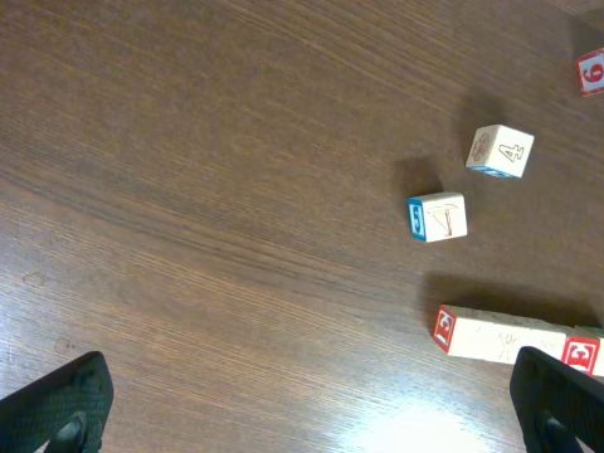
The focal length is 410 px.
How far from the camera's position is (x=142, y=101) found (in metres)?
0.283

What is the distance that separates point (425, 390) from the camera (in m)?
0.330

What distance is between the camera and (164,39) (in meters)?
0.280

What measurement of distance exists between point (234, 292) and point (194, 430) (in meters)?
0.114

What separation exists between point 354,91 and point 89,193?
0.200m

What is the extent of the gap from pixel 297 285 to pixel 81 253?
0.155 m

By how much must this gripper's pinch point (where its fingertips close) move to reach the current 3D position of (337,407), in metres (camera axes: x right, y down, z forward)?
(0.027, 0.110, 0.229)

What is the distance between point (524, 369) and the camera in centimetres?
8.9

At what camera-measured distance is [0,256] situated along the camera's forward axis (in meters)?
0.286

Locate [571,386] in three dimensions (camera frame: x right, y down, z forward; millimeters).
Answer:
(49, 29, 72)

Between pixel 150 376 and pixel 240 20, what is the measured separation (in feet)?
0.870

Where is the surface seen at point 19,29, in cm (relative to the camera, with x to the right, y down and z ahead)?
(-18.5, -12.9, 27.1)

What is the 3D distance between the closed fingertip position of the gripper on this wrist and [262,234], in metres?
0.211

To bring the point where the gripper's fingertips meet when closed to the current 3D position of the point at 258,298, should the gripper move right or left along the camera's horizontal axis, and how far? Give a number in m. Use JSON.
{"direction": "left", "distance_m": 0.034}

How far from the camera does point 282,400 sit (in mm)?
319

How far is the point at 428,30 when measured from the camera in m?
0.295

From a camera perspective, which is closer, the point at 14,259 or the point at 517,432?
the point at 14,259

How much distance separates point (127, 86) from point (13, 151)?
8.8 centimetres

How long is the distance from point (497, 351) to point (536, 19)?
9.92 inches

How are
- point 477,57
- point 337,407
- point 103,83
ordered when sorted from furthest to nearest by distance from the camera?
point 337,407
point 477,57
point 103,83

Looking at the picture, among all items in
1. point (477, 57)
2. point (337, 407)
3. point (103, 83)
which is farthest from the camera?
point (337, 407)

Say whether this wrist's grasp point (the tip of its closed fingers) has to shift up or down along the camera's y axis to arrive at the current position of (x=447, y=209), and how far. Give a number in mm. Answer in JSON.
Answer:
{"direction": "up", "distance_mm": 46}

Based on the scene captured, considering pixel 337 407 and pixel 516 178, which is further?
pixel 337 407

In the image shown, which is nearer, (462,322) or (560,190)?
(462,322)

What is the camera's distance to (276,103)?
0.956 ft

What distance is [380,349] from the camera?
0.321 metres

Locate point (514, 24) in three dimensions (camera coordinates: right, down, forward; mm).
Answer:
(159, -152, 300)
